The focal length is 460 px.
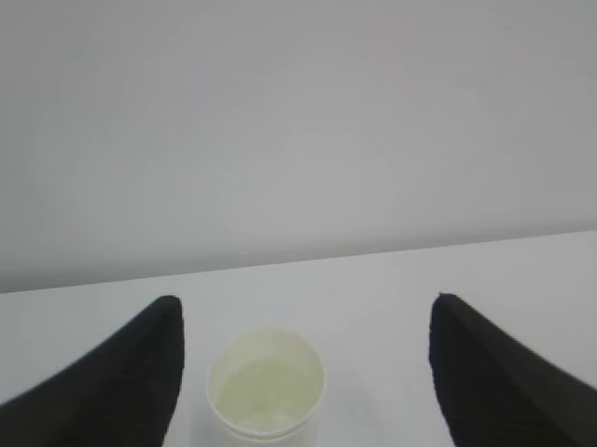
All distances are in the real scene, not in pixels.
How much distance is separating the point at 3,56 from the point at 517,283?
20.89 inches

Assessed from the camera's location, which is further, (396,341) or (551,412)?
(396,341)

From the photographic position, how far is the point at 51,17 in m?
0.371

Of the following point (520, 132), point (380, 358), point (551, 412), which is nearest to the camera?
point (551, 412)

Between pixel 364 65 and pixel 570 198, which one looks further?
pixel 570 198

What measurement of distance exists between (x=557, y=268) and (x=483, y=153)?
15.6 centimetres

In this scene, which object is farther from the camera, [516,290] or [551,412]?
[516,290]

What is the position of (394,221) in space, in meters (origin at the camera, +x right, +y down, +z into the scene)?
(0.113, 0.015, 0.542)

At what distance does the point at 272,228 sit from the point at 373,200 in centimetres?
11.9

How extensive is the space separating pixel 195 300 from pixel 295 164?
17.1cm

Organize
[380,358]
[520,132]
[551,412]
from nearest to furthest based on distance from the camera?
1. [551,412]
2. [380,358]
3. [520,132]

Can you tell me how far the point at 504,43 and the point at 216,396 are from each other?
41.4 centimetres

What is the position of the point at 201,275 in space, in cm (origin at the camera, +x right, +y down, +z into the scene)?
(-10.6, 7.2, 49.7)

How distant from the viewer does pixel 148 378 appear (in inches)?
3.47

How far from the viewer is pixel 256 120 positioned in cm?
44.6

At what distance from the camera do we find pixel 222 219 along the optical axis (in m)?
0.497

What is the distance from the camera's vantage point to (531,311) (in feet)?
1.474

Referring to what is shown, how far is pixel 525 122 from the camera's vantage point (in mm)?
505

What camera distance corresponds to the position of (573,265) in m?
0.527

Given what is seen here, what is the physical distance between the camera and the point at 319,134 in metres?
0.466

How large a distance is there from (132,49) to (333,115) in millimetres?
192

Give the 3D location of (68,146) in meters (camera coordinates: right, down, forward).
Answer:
(-0.212, -0.057, 0.427)

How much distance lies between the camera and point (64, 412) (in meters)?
0.067
